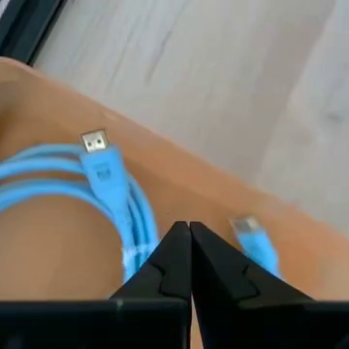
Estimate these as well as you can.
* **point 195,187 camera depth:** 205 millimeters
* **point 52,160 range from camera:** 160 millimeters
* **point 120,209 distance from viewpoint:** 159 millimeters
